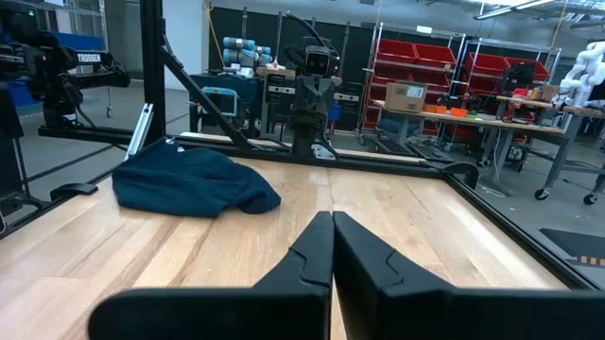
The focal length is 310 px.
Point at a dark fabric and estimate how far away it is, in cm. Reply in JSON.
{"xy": [187, 183], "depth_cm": 49.7}
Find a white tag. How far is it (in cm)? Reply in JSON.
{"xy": [425, 29], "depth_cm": 423.9}
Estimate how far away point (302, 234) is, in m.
0.085
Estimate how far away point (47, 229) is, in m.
0.391
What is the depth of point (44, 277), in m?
0.315
